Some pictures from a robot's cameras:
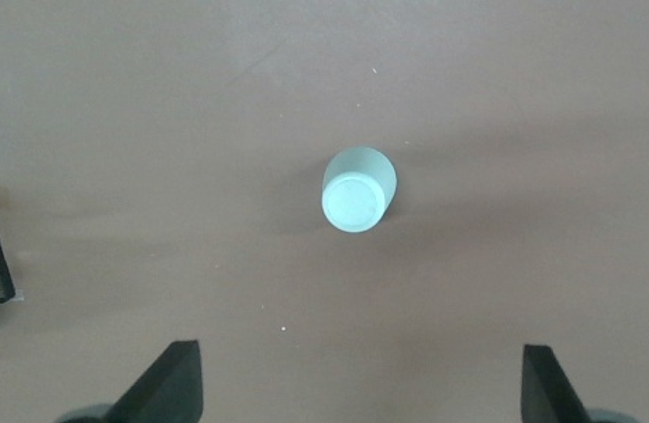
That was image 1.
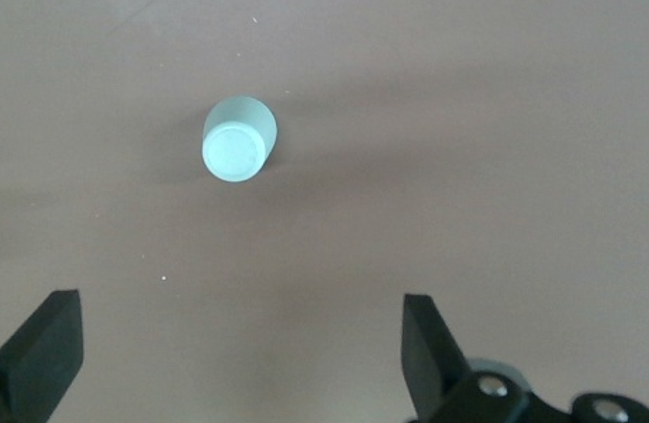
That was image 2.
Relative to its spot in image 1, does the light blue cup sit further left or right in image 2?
left
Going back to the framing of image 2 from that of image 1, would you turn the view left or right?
right
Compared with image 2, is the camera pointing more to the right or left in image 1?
left
